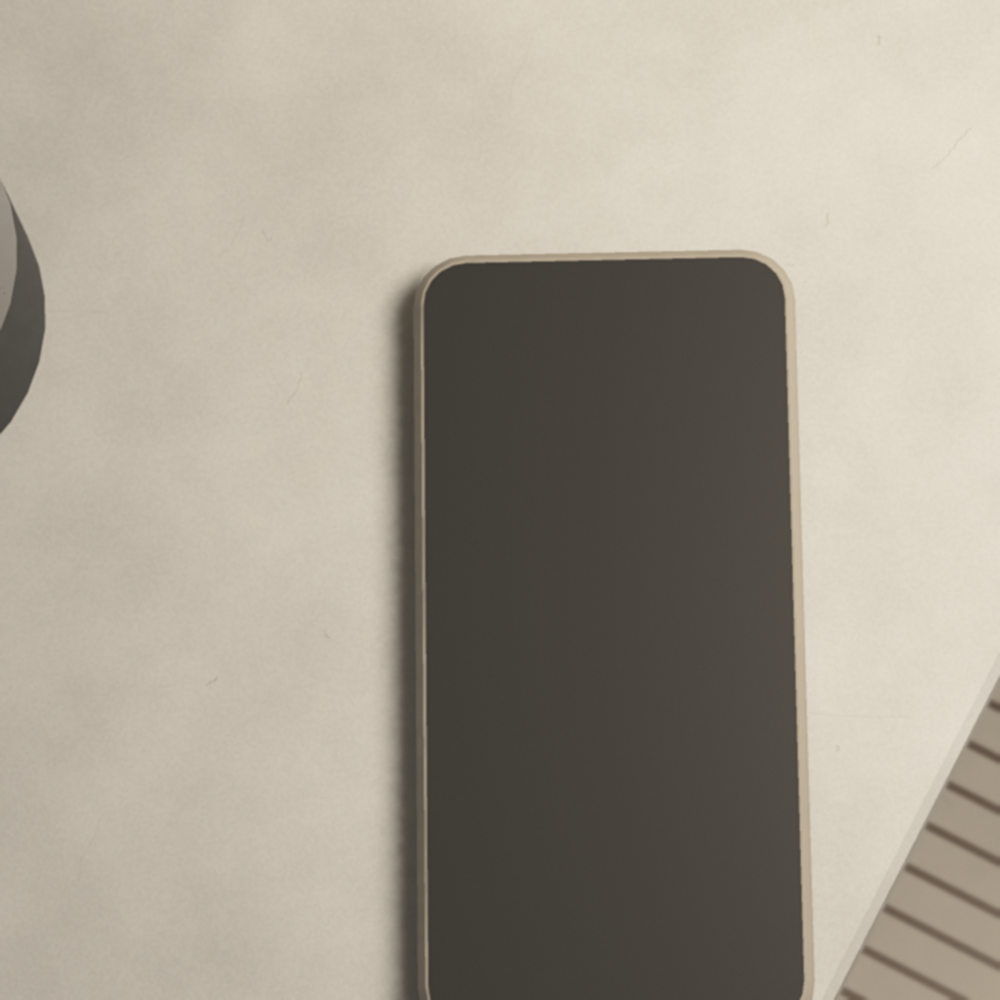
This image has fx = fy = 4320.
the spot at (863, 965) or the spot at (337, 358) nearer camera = spot at (337, 358)
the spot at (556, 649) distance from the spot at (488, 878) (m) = 0.046
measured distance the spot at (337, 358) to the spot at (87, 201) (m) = 0.060
